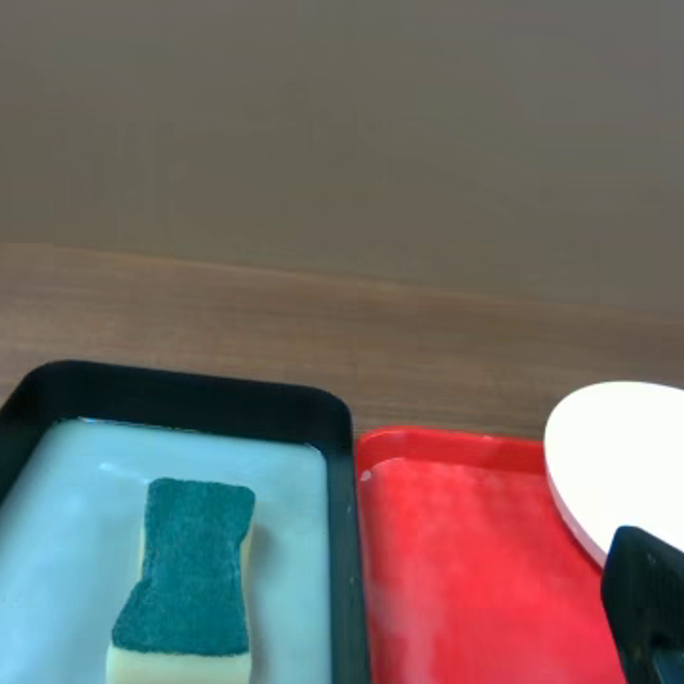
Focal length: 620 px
Suppose the picture were reflected as in a mirror. Where would the gripper sit relative to the sponge at (179, 633), left or right?
a) right b) left
Answer: b
Should a stitched panorama frame go on the left or right edge to reveal more space on the sponge at (179, 633)'s side of the gripper?
a) left b) right
Answer: a
Looking at a transparency of this image from the side where it reads correctly, is the white plate at (669, 466) to the right or left?
a) right b) left
Answer: a
